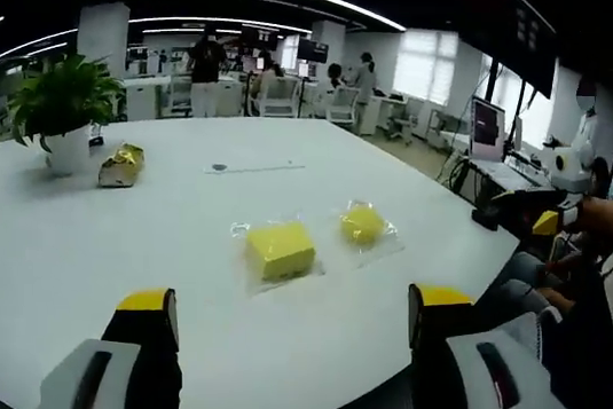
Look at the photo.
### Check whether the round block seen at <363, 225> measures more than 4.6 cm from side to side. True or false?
True

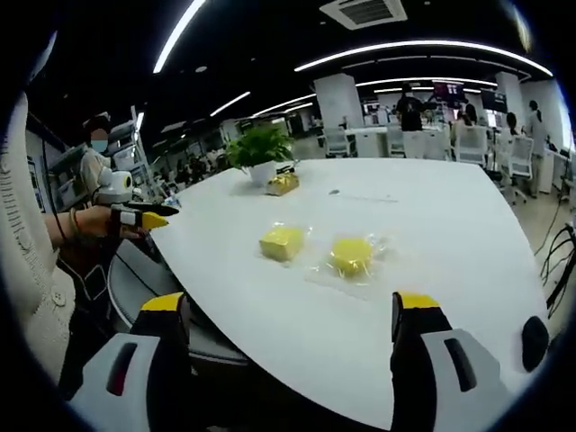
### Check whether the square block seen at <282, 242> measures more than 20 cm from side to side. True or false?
False

